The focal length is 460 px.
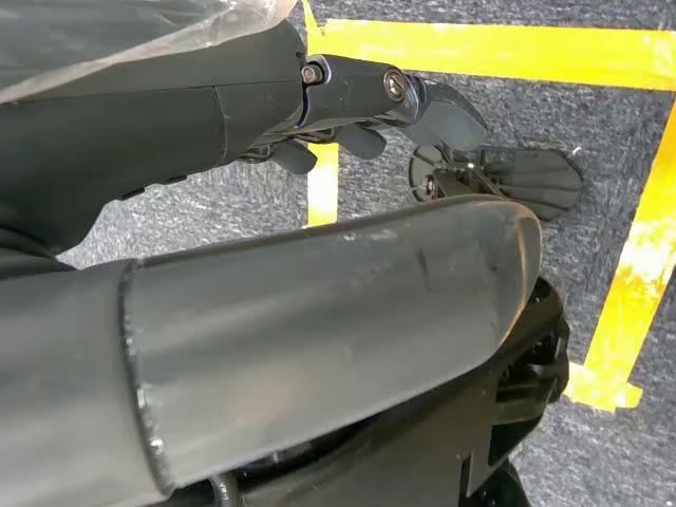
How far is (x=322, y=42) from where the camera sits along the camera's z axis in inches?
27.22

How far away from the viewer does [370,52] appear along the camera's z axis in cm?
66.5

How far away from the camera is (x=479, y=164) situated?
638 millimetres

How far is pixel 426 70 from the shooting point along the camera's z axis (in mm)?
638

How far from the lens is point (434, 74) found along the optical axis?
2.080ft
